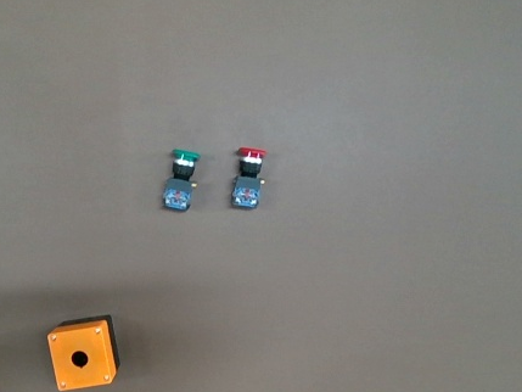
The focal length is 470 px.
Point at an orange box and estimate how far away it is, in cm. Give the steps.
Position in the image: (82, 345)
Edge pixels: (51, 358), (115, 348)
Apparent span = √((115 - 51)² + (358 - 348)²) = 65 px
Physical span ≈ 8.4 cm
Distance = focal length · physical span / apparent span = 470 · 8.4 / 65 = 60.7 cm
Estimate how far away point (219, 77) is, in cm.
63.3
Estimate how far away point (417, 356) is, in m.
0.679
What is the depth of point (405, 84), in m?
0.636
